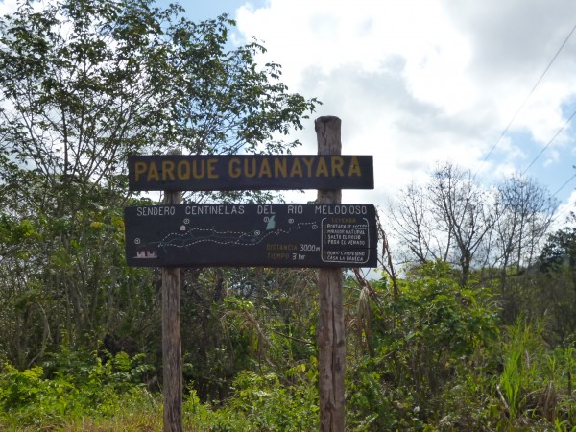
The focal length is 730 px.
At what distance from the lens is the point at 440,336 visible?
699 cm

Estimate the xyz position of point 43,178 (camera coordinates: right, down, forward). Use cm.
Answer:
(-411, -64, 1219)

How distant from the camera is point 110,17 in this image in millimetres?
12162

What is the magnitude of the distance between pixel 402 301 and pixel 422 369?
2.32 feet

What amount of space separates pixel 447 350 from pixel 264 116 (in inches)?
296

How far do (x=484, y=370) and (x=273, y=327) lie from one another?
263 centimetres

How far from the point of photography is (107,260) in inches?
491

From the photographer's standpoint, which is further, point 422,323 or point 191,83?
point 191,83

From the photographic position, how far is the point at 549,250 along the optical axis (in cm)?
3139

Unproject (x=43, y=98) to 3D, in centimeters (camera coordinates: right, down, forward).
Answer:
(-400, -192, 1186)

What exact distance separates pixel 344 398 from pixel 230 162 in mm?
2128

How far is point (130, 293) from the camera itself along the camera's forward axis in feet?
43.1

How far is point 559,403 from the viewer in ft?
22.6

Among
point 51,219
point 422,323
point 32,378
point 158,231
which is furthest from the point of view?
point 51,219

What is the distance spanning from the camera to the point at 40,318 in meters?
13.3

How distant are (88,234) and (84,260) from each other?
783 millimetres

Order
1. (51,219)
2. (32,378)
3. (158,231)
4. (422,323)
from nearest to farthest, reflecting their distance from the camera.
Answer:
(158,231) → (422,323) → (32,378) → (51,219)

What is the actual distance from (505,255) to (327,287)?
97.4 feet

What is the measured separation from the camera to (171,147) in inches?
507

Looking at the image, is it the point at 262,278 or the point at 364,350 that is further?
the point at 262,278

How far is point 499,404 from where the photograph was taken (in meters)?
6.99

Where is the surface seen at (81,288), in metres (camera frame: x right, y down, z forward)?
(-3.60, 1.26, 12.66)

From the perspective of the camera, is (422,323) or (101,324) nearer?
(422,323)
